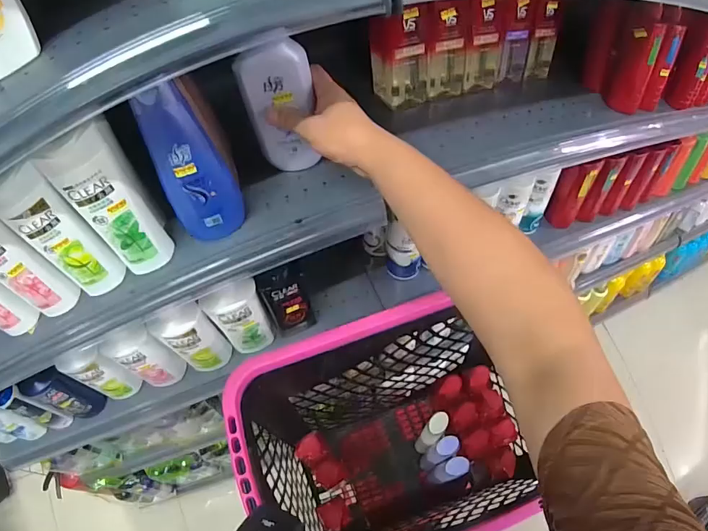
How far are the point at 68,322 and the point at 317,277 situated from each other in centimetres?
47.5

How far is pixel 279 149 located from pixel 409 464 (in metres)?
0.769

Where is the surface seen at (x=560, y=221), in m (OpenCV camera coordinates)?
(0.455, -0.113, 0.904)

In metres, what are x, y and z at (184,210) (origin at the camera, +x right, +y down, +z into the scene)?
(-0.183, -0.066, 0.465)

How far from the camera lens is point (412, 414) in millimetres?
1040

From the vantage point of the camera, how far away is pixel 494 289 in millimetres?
345

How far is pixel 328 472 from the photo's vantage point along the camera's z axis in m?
0.784

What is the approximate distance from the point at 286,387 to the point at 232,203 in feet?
1.247

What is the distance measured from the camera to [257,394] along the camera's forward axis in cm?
70.5

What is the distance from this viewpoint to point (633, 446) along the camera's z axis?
8.87 inches

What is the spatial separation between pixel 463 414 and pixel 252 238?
58.3 centimetres

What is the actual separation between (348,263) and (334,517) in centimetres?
48.7

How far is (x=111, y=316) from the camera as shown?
0.480 m

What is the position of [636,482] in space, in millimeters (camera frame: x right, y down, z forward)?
(174, 114, 200)

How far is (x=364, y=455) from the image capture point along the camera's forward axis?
3.252 feet

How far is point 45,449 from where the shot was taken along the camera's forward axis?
2.403 ft

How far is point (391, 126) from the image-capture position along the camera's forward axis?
613 millimetres

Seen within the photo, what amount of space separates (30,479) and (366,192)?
1.805 m
